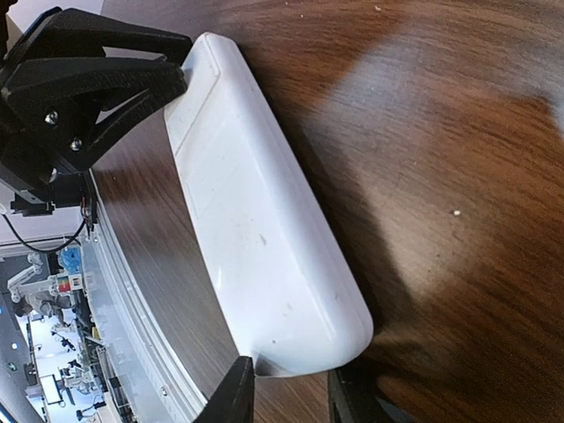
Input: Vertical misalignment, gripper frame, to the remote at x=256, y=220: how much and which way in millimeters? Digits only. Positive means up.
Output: 49
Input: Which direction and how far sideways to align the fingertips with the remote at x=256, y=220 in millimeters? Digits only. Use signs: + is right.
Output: -11
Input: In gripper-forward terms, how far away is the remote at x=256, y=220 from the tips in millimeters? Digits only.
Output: 17
